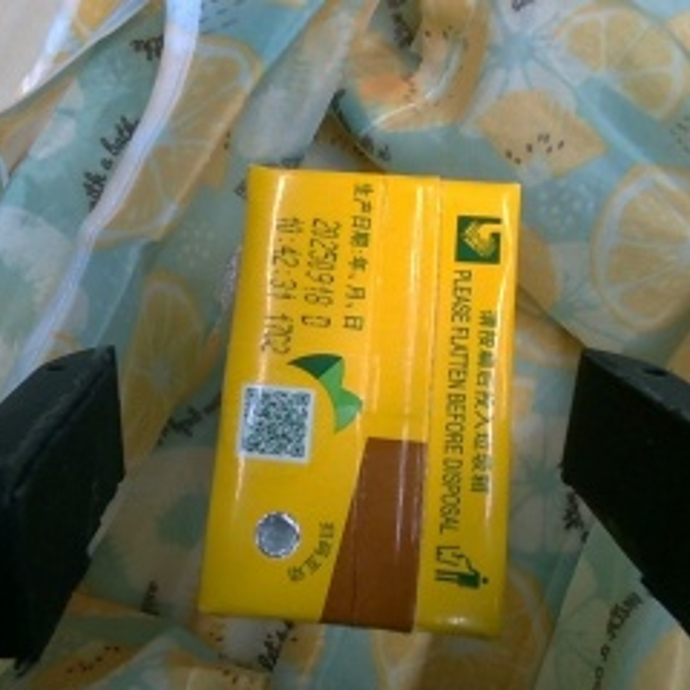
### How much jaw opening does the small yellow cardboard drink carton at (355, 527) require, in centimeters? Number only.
3.8

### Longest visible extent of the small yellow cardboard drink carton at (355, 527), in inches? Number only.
2.4

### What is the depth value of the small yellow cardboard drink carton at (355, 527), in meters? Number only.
0.082

